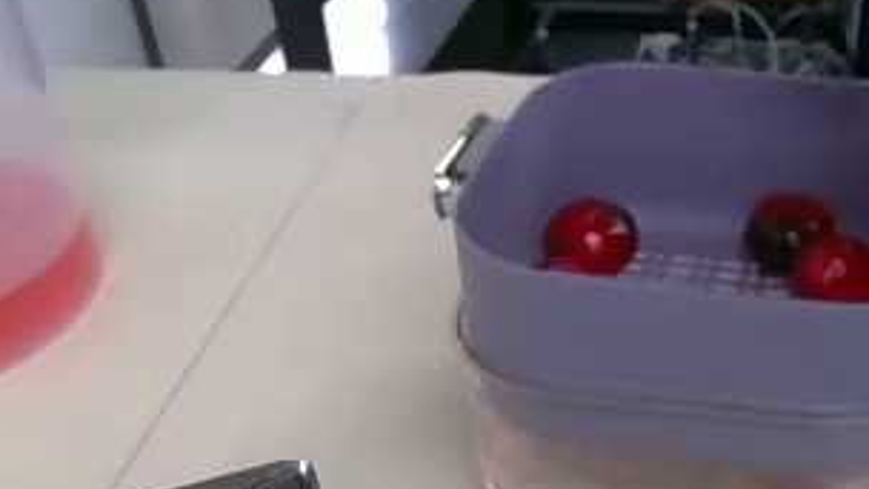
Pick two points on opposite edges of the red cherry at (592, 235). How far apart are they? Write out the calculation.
Real size ≈ 3.2 cm
Endpoints: (544, 235), (636, 235)
Size in the image = 636 - 544 = 92 px
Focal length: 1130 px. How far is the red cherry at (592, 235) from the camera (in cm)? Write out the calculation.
Depth = focal length · real size / size in the image = 1130 · 3.2 / 92 = 39.3 cm
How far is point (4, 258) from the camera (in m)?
0.437
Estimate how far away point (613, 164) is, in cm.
40.9
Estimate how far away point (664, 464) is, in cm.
32.2
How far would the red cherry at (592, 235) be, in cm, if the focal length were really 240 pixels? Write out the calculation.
Depth = focal length · real size / size in the image = 240 · 3.2 / 92 = 8.3 cm
